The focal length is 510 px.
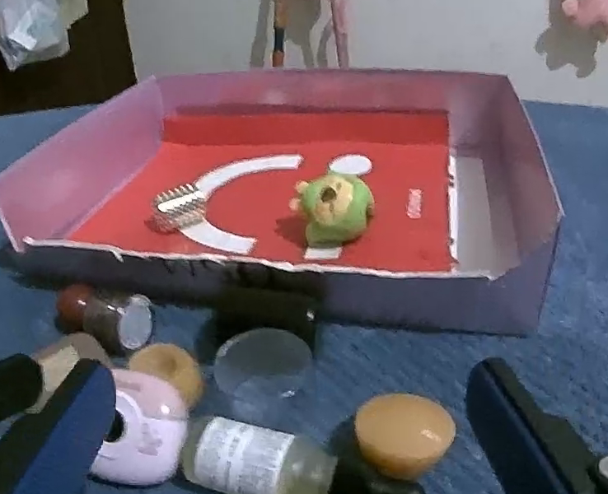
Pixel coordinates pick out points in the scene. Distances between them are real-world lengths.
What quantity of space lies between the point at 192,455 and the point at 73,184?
251 millimetres

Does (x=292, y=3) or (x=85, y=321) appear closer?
(x=85, y=321)

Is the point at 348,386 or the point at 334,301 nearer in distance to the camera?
the point at 348,386

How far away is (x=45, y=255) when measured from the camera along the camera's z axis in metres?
0.27

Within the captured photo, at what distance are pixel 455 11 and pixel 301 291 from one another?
1290 mm

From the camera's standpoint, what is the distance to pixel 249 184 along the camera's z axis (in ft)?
1.26

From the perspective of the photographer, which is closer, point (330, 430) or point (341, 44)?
point (330, 430)

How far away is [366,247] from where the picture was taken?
0.30 meters

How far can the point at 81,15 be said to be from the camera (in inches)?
50.06

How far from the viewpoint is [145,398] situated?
17.9 centimetres

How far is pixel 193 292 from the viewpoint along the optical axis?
0.26 m

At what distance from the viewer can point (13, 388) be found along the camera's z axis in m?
0.14

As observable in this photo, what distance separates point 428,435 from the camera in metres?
0.17

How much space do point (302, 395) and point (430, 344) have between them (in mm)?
66

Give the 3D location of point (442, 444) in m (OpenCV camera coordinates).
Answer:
(0.051, 0.072, 0.169)

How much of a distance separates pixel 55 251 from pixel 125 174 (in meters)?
0.16

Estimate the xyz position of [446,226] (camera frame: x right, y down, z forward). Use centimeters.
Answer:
(9.0, -1.3, 31.0)

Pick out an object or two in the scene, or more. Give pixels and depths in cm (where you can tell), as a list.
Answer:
- brown-capped glass jar [107,316]
- pink rounded case [140,435]: 17.2 cm
- silver ribbed cylinder [179,209]: 32.5 cm
- clear round lid [264,363]
- red floor [390,171]: 37.5 cm
